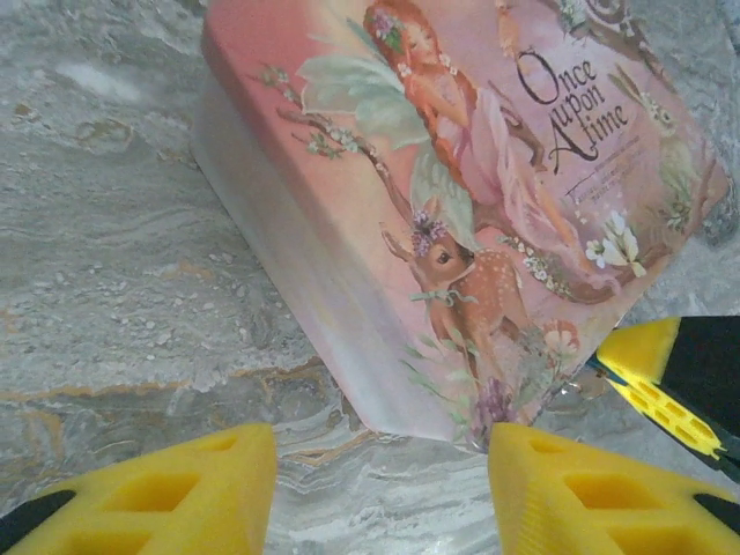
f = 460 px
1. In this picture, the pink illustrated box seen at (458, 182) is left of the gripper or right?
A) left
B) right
B
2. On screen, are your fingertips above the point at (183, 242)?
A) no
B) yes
A
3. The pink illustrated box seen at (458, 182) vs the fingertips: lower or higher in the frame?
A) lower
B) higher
B
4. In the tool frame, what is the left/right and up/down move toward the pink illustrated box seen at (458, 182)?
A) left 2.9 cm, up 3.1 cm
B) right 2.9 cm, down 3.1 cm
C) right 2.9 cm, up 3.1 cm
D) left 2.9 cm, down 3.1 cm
C
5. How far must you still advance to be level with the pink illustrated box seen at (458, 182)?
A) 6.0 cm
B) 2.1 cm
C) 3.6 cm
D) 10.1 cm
D
